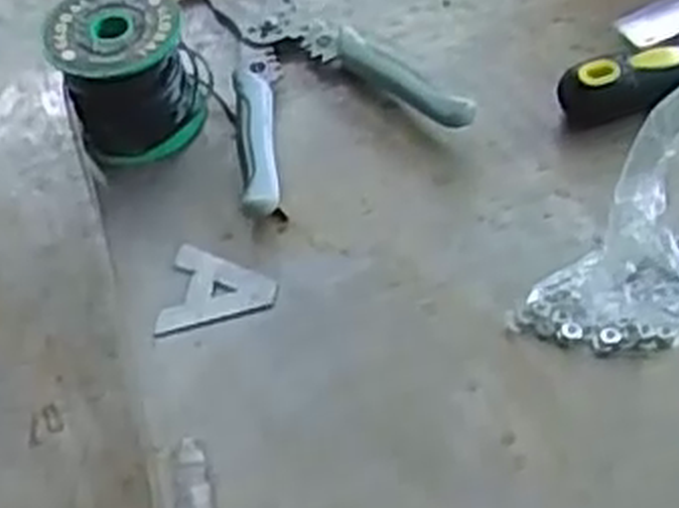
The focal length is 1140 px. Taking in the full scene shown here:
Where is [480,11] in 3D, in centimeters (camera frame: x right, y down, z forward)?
(8.3, -14.3, 66.8)

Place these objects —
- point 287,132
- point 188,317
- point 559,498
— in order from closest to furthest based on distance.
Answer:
point 559,498
point 188,317
point 287,132

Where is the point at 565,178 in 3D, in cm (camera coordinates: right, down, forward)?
(11.6, -3.9, 58.5)

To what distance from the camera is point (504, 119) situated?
610 mm

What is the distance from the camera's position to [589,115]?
23.57 inches

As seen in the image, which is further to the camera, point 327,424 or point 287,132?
point 287,132

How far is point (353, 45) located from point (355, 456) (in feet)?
0.84

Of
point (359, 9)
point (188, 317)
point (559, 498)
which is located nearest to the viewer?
point (559, 498)

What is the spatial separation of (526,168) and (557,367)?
12.2 centimetres

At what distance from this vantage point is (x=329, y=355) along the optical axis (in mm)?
531

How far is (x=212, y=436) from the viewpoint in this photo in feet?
1.67

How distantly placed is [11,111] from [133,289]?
0.15 metres

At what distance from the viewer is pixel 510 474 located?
485 mm

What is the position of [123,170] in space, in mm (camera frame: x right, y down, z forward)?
(-114, -45, 619)

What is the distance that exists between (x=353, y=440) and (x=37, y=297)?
0.18m

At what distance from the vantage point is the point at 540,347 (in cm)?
51.9

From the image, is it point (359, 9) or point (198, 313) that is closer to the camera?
point (198, 313)

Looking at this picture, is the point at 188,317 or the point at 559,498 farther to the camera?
the point at 188,317

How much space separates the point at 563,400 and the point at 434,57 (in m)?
0.24

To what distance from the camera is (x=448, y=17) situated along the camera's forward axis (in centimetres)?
67.0

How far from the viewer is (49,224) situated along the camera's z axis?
0.59 metres

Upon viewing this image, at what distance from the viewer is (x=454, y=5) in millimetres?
674

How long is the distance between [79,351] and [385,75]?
0.741 ft
